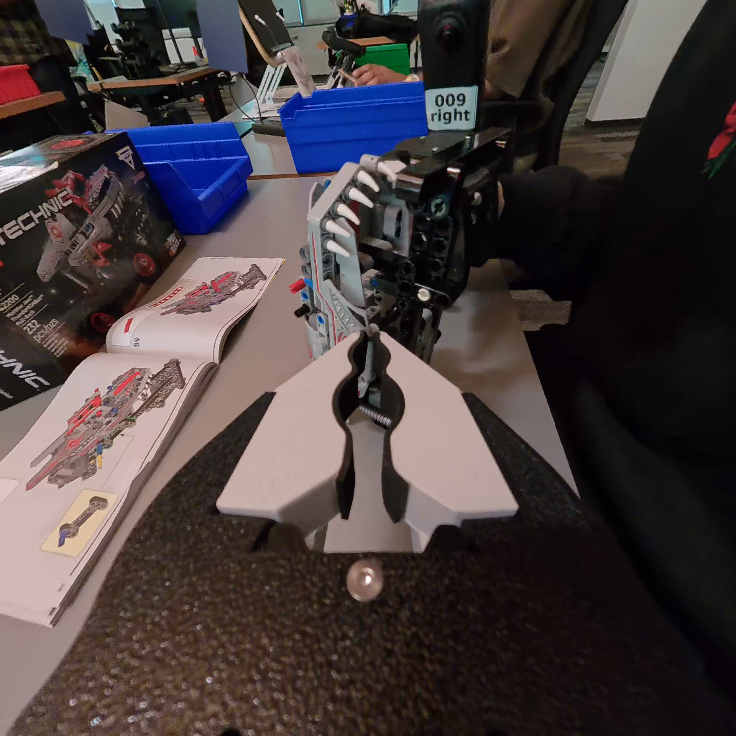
From the lens, the table located at (258, 247) is about 44.9 cm away.
The depth of the open instruction booklet located at (139, 398) is 26.5 cm.
In this image, the depth of point (159, 434) is roughly 24.3 cm.
